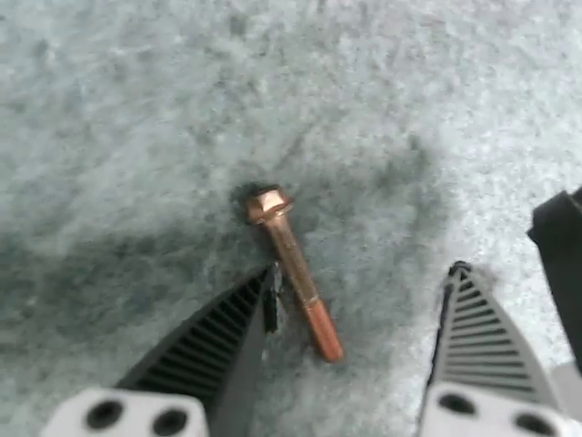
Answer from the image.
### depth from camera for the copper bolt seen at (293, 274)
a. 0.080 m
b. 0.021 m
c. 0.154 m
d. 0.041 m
c.

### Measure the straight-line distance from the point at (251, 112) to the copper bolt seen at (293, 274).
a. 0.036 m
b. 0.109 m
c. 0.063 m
c.

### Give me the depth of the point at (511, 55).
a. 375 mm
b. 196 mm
b.

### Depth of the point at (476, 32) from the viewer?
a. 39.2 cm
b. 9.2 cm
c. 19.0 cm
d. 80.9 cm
c.

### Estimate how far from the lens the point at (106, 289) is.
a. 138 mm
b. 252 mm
a.

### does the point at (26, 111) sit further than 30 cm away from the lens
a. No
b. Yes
a.

